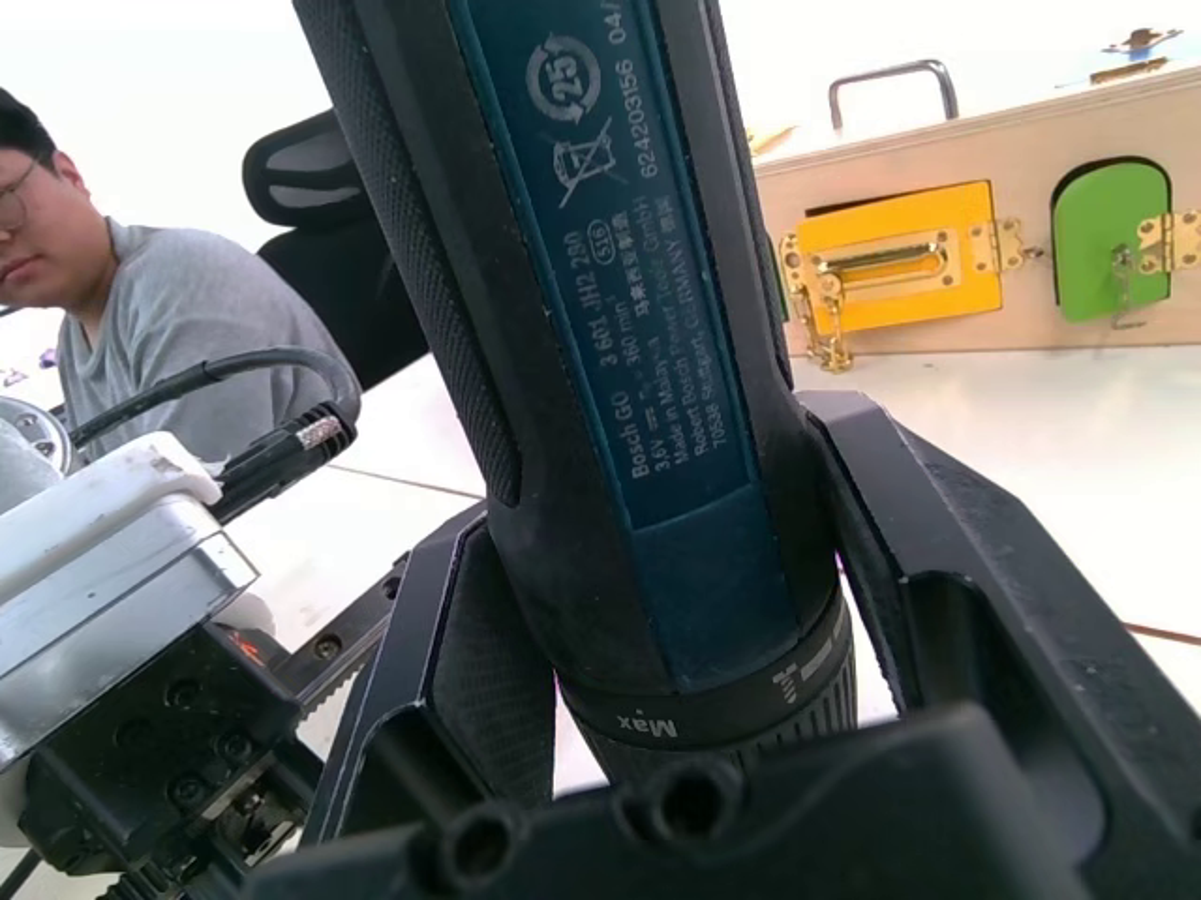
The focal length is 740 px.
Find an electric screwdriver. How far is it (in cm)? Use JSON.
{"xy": [548, 149], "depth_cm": 5.6}
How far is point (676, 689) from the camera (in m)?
0.074
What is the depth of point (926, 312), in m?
0.369
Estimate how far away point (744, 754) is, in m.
0.077
